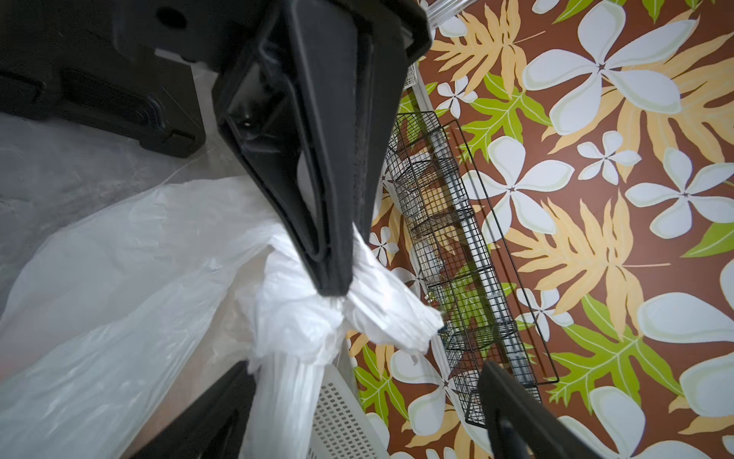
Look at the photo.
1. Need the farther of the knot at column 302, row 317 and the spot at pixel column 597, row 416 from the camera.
spot at pixel column 597, row 416
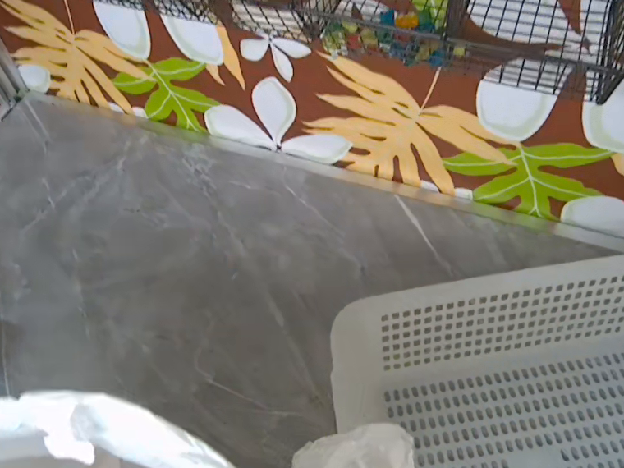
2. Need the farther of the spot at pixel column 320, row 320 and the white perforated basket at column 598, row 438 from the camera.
spot at pixel column 320, row 320
